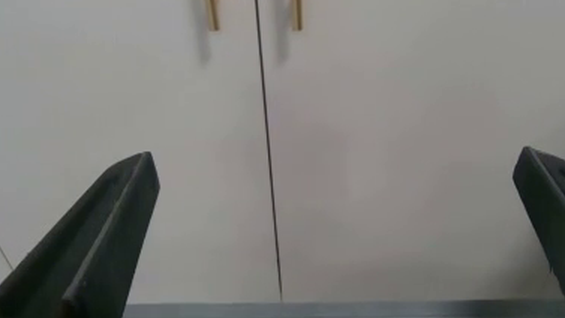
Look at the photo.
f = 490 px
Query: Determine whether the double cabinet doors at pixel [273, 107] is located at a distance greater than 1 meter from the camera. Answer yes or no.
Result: No
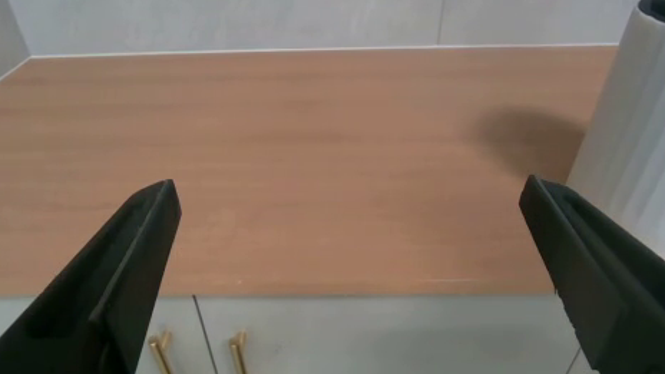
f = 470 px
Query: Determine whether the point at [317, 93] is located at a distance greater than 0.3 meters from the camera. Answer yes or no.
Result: Yes
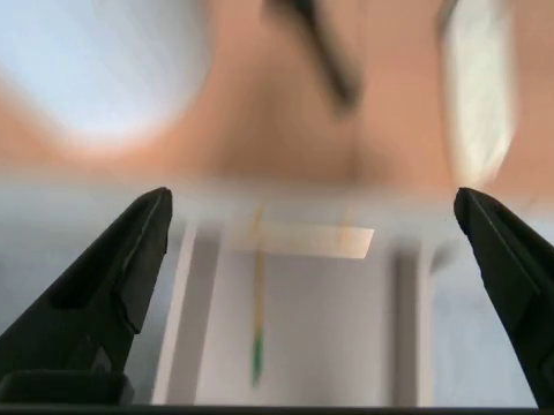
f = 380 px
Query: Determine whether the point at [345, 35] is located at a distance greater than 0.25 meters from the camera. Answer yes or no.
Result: Yes
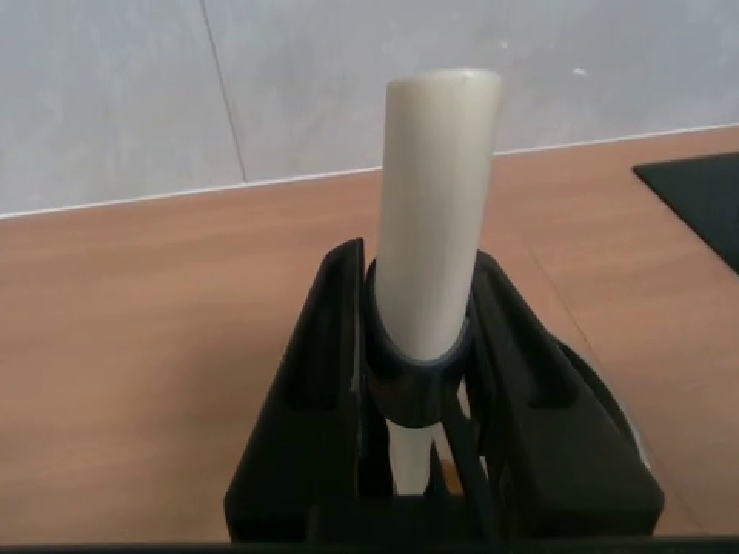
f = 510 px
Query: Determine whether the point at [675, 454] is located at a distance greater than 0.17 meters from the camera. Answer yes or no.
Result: Yes
